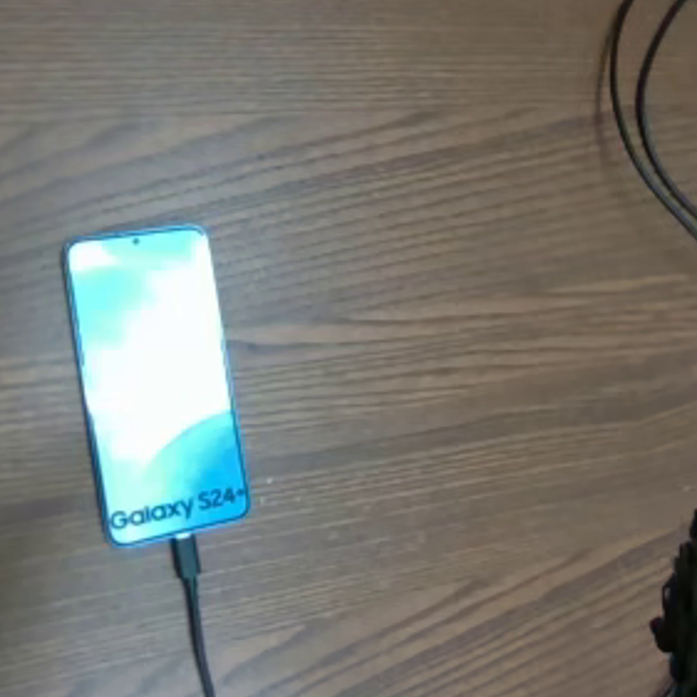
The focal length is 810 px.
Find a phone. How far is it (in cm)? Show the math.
Pixel: (142, 284)
Edges: (133, 232), (179, 531)
Size in the image = sqrt((179 - 133)^2 + (531 - 232)^2) = 303 px
True size ≈ 15.6 cm
Distance from the camera = focal length * true size / size in the image = 810 * 15.6 / 303 = 41.7 cm
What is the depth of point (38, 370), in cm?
40.9
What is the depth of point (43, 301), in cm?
41.4
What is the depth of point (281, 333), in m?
0.454
